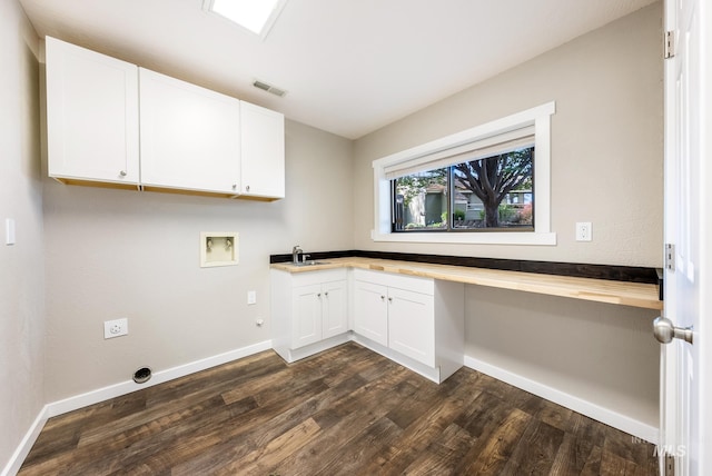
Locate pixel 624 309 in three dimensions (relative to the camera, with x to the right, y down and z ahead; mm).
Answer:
(1554, 415, 1555)

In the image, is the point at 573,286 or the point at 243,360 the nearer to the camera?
the point at 573,286

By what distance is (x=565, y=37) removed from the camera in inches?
67.4

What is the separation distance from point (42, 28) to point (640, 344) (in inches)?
155

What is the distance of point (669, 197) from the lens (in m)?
1.03

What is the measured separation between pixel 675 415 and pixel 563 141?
1.53m

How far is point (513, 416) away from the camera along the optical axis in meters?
1.68

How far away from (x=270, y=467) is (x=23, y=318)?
154 centimetres

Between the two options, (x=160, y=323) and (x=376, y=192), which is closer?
(x=160, y=323)

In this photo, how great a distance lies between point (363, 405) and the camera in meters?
1.81

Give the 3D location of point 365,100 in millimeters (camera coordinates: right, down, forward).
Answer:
(87, -1268, 2480)

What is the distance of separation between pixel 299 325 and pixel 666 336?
223cm

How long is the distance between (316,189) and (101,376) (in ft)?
7.70

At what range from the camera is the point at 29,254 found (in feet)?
4.96

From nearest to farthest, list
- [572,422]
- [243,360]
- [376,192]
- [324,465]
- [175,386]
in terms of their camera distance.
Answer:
[324,465]
[572,422]
[175,386]
[243,360]
[376,192]

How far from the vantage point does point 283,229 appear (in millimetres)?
2803

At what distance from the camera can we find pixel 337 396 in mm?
1909

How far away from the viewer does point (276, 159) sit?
94.6 inches

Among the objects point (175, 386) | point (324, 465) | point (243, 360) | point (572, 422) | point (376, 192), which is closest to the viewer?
point (324, 465)

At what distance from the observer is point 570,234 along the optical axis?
1756 millimetres

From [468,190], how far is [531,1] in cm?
129

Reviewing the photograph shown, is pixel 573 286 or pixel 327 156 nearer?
pixel 573 286

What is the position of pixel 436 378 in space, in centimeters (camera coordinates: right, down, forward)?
(62, 108, 206)
